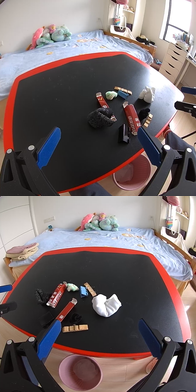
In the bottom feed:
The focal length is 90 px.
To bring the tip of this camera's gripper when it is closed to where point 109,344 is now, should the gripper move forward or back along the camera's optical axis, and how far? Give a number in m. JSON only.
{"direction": "forward", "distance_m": 0.043}

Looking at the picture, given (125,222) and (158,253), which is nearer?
(158,253)

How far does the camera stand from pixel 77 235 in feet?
3.23

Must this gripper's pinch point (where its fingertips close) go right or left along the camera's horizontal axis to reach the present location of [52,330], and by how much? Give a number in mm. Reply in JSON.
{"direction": "left", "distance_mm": 52}

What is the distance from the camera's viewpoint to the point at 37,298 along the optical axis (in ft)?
0.67

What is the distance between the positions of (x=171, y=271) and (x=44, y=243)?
1.26 m

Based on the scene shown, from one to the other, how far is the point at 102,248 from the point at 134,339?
1.578 feet

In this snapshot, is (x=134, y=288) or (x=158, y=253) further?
(x=158, y=253)

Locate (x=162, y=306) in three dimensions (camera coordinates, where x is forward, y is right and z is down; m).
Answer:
(0.221, 0.186, 0.036)

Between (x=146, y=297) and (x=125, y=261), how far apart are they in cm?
20.2

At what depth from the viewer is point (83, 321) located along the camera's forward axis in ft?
0.69

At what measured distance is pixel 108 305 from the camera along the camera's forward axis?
20.2 centimetres

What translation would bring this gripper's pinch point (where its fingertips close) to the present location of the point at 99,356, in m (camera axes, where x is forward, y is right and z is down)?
(0.027, -0.001, 0.088)

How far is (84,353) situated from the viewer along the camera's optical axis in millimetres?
159

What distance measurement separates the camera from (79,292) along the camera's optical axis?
0.27 m

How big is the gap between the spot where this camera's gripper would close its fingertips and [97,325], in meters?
0.08

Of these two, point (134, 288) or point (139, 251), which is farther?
point (139, 251)

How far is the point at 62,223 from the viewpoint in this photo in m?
1.26

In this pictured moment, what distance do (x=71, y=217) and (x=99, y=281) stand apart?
1.64m

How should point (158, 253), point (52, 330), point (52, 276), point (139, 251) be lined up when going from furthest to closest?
point (158, 253) > point (139, 251) > point (52, 276) > point (52, 330)

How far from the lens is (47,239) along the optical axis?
86.2 cm

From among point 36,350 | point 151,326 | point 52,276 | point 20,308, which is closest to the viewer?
point 36,350

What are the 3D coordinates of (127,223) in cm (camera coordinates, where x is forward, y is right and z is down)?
(116.4, 49.6, -117.2)

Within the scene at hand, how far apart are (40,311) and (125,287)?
0.26 m

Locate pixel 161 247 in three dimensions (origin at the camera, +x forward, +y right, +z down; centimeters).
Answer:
(74.8, 70.3, -50.7)

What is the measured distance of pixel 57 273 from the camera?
13.50 inches

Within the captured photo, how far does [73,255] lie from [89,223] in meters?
1.00
